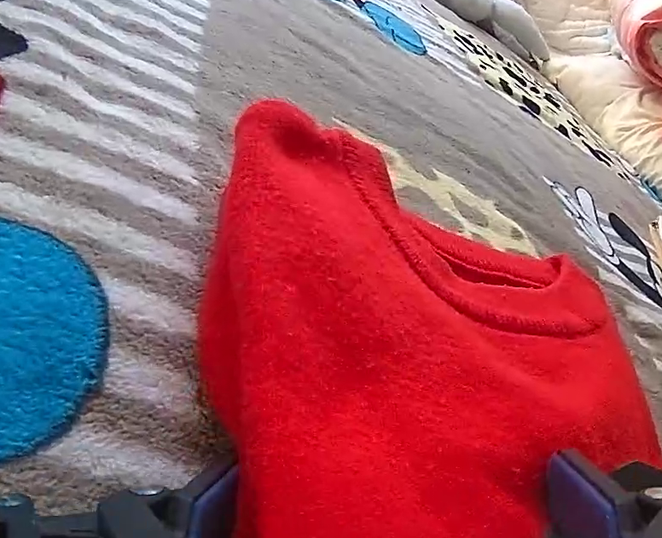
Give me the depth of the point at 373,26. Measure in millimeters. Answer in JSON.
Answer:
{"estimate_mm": 539}
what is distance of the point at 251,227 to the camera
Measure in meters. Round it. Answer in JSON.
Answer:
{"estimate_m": 0.16}
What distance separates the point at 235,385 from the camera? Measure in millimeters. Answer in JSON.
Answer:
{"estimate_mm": 139}
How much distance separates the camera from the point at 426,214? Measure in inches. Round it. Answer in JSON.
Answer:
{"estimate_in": 13}
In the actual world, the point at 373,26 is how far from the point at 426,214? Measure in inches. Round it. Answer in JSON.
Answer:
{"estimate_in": 11}
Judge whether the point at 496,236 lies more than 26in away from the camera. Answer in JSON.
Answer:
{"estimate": false}
